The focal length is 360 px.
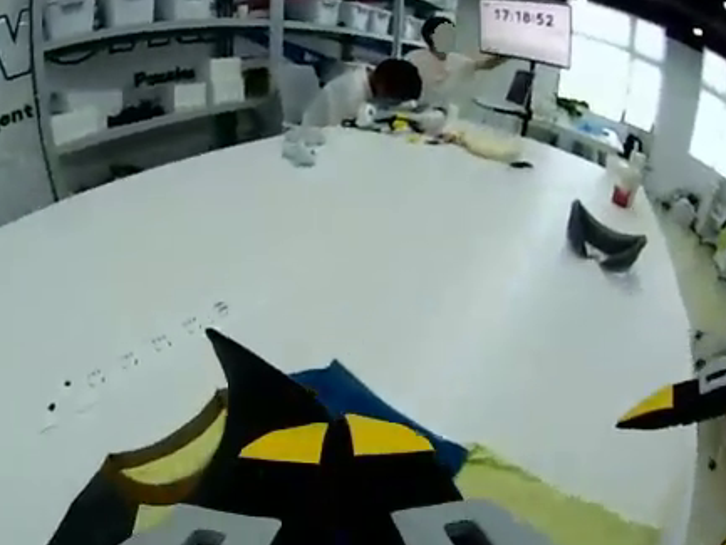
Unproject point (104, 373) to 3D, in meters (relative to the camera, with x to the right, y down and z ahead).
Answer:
(-0.255, 0.105, 0.278)

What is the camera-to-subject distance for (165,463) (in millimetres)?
220

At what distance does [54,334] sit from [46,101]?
1.582 meters

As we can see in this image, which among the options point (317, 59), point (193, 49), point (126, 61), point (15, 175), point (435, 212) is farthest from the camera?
point (317, 59)

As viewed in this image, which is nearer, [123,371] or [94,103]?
[123,371]

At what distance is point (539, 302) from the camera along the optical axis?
1.494 ft

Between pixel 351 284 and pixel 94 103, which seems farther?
pixel 94 103

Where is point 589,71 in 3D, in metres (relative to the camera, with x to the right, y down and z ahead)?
(3.338, -2.750, 3.692)

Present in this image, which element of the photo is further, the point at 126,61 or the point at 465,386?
the point at 126,61

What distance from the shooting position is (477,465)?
259 mm

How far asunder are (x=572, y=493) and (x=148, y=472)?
1.170 feet

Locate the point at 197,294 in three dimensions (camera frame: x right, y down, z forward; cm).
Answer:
(-20.2, 2.8, 40.1)

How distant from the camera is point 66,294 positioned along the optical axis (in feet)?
1.175

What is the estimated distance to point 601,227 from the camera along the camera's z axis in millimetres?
591

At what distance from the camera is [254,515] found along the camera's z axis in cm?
5.6

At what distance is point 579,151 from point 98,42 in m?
3.681

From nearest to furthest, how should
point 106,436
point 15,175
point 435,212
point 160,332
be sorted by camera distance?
point 106,436, point 160,332, point 435,212, point 15,175

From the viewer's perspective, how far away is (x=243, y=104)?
202.5cm

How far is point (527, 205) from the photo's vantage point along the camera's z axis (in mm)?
760

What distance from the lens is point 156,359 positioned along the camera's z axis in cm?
30.8

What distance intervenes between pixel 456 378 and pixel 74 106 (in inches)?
83.40

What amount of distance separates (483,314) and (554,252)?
26.7 cm

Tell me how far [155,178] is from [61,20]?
1371mm
